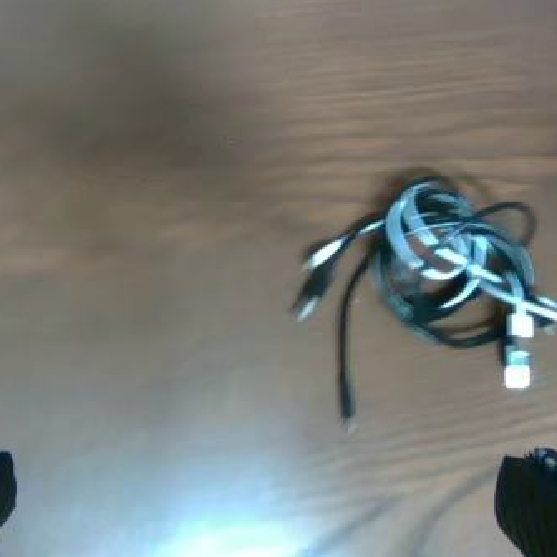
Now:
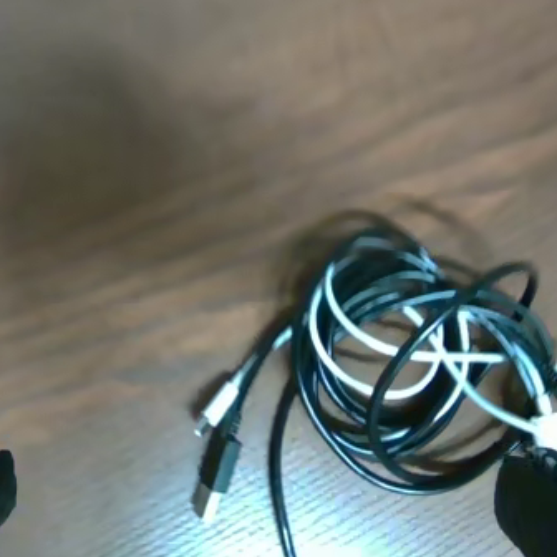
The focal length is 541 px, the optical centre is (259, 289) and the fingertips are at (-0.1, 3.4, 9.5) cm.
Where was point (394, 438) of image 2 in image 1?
[426, 307]
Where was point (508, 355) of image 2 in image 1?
[507, 280]
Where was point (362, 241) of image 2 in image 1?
[429, 184]
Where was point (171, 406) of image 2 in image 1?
[292, 249]
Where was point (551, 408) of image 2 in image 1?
[524, 310]
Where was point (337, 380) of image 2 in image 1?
[399, 260]
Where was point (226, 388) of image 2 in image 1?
[328, 246]
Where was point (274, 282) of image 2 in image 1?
[371, 194]
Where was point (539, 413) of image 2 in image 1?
[516, 312]
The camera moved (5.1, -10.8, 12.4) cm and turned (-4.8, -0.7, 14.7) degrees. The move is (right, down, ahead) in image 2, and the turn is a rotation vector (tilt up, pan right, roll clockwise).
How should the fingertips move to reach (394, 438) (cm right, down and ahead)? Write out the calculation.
Match in image 1: (426, 307)
Lens distortion: small
Corrected for the turn = (426, 307) rotated by (4.8, 0.7, -14.7) degrees = (427, 218)
Shift in y = 218 - 438 = -220 px
Pixels from centre = 218 - 289 = -71 px
Depth = (focal length × move down - pixels from centre × move ahead) / shift = (541 × (-10.8) - (-71) × 12.4) / (-220) = (-5842.8 - (-880.4)) / (-220) = -4962.4 / (-220) = 22.6 cm
Right of the camera = (x - centre x) × depth / focal length = (394 - 259) × 22.6 / 541 = 5.6 cm
Down from the camera = (y - centre y) × depth / focal length = (438 - 289) × 22.6 / 541 = 6.2 cm
Offset = (right, down, depth) - fingertips = (5.6, 6.2, 22.6) - (-0.1, 3.4, 9.5) = (5.7, 2.8, 13.1) cm
Would closing now pinch that exact spot? no
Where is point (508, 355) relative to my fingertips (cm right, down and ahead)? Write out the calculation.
Match in image 1: (507, 280)
Lens distortion: small
Corrected for the turn = (507, 280) rotated by (4.8, 0.7, -14.7) degrees = (501, 170)
Shift in y = 170 - 355 = -185 px
Pixels from centre = 170 - 289 = -119 px
Depth = (focal length × move down - pixels from centre × move ahead) / shift = (541 × (-10.8) - (-119) × 12.4) / (-185) = (-5842.8 - (-1475.6)) / (-185) = -4367.2 / (-185) = 23.6 cm
Right of the camera = (x - centre x) × depth / focal length = (508 - 259) × 23.6 / 541 = 10.9 cm
Down from the camera = (y - centre y) × depth / focal length = (355 - 289) × 23.6 / 541 = 2.9 cm
Offset = (right, down, depth) - fingertips = (10.9, 2.9, 23.6) - (-0.1, 3.4, 9.5) = (11.0, -0.5, 14.1) cm
Would closing now pinch that exact spot? no
